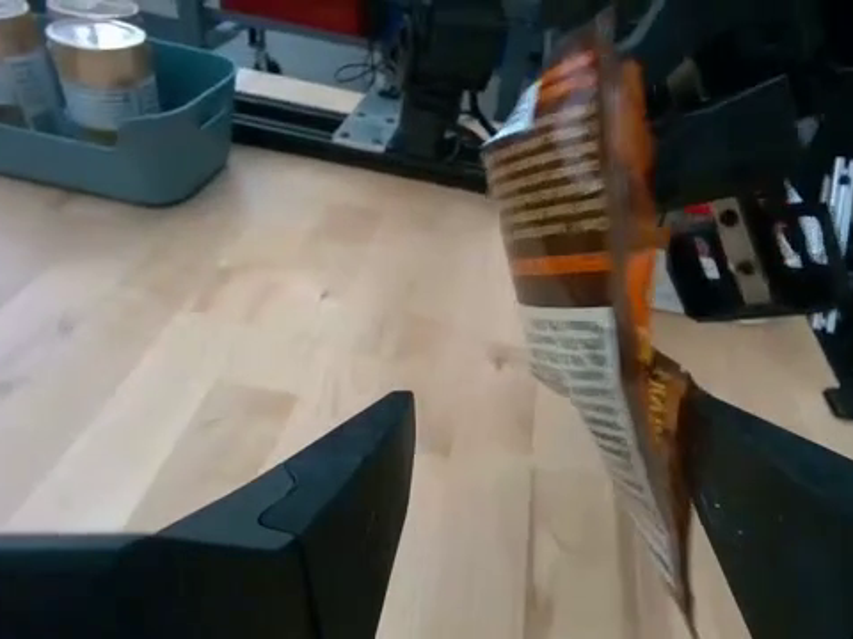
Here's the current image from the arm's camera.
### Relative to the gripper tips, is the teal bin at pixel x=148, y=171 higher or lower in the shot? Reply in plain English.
The teal bin at pixel x=148, y=171 is higher in the shot.

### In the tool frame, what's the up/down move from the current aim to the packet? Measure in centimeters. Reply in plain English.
4.9 cm up in the wrist view.

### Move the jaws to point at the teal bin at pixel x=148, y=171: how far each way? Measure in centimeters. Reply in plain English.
Correction is 26.2 cm left and 1.8 cm up.

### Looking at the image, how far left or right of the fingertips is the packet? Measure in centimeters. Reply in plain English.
For the packet: 0.3 cm right.

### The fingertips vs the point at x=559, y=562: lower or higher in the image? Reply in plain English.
The fingertips are higher in the image.

